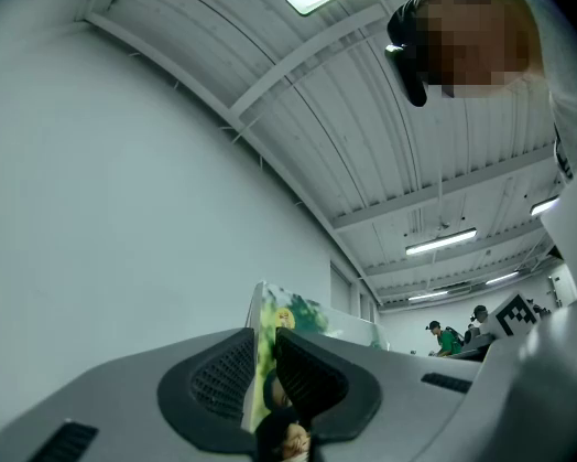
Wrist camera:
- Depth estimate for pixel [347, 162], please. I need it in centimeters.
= 182
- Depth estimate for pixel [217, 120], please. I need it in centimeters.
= 138
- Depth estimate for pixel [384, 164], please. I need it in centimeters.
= 177
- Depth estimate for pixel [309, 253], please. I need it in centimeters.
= 205
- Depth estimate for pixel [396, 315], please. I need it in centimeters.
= 494
